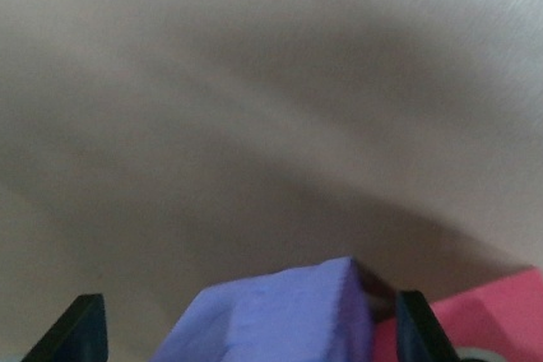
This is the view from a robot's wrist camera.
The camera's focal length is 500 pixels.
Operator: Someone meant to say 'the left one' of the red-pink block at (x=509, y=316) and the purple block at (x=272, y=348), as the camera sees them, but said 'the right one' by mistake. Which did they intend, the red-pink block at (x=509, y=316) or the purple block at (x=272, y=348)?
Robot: the purple block
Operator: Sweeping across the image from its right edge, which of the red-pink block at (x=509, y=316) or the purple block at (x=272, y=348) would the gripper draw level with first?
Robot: the red-pink block
